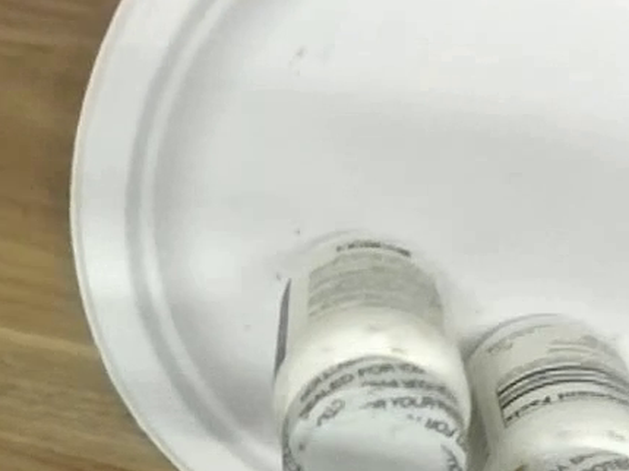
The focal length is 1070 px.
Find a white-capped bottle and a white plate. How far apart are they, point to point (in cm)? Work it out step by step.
White-capped bottle: at (373, 402), depth ~ 22.1 cm
White plate: at (607, 70), depth ~ 26.4 cm
Offset in the image plane ~ 10.3 cm
Depth offset = 26.4 - 22.1 = 4.3 cm
Total distance = sqrt(offset in the image plane**2 + depth offset**2) = sqrt(10.3**2 + 4.3**2) = 11.2 cm
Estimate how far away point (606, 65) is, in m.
0.263
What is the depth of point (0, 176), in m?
0.298
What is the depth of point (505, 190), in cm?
28.2
